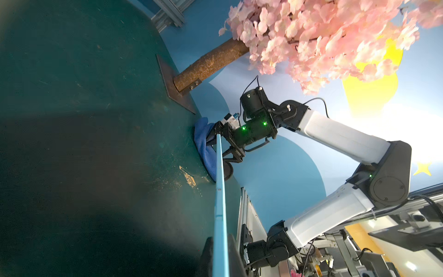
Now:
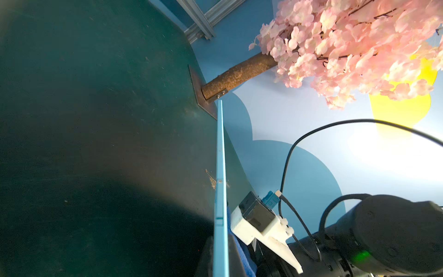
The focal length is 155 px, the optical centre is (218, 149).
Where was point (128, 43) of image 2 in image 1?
[70, 28]
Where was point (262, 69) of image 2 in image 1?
[235, 55]
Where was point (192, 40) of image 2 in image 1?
[161, 28]
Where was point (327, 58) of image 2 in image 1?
[298, 41]
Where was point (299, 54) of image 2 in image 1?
[269, 38]
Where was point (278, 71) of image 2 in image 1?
[251, 57]
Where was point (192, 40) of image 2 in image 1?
[161, 27]
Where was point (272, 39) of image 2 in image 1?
[241, 23]
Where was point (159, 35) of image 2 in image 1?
[116, 21]
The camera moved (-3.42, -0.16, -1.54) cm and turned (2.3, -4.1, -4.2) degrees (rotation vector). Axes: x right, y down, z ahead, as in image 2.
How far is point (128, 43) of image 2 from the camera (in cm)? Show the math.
Same point in image 1: (70, 28)
Lens distortion: small, but non-square pixels can throw off triangulation
Depth by eye ≈ 26.6 cm
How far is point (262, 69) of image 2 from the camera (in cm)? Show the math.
Same point in image 1: (235, 55)
Lens distortion: small, but non-square pixels can throw off triangulation
Depth by eye ≈ 45.1 cm
